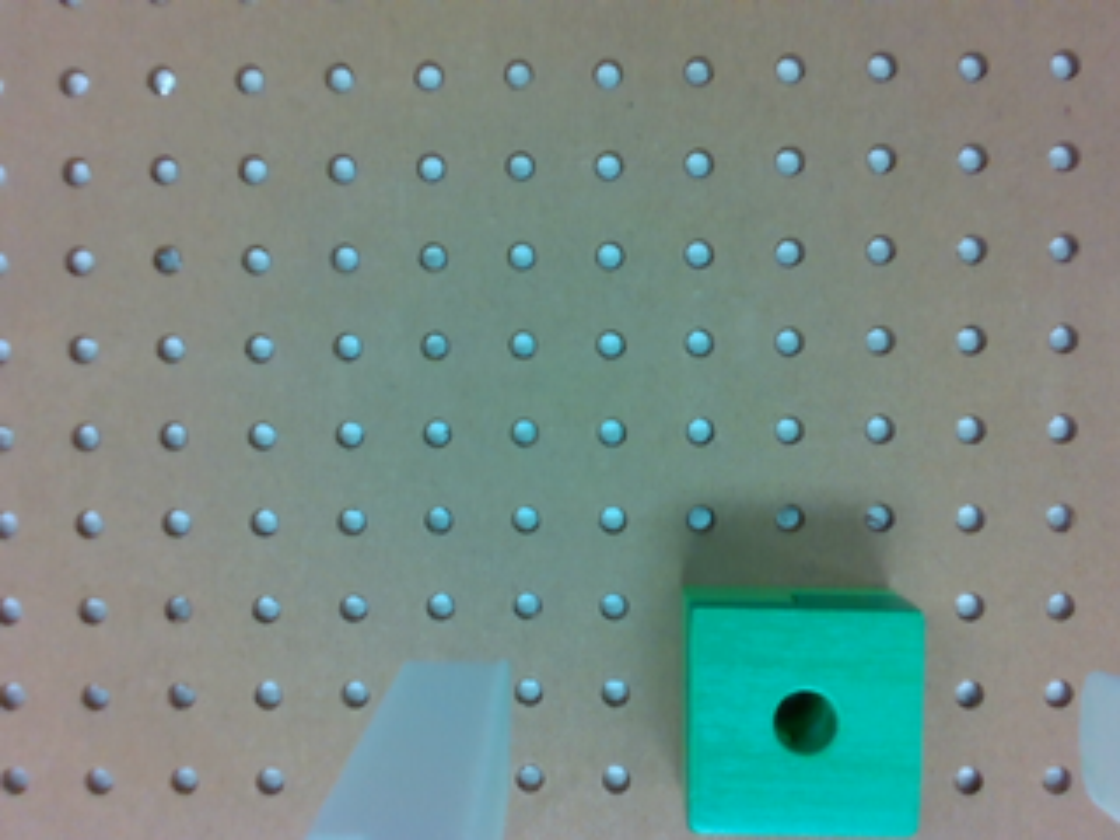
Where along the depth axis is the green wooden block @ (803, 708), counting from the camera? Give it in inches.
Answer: about 11.8 inches
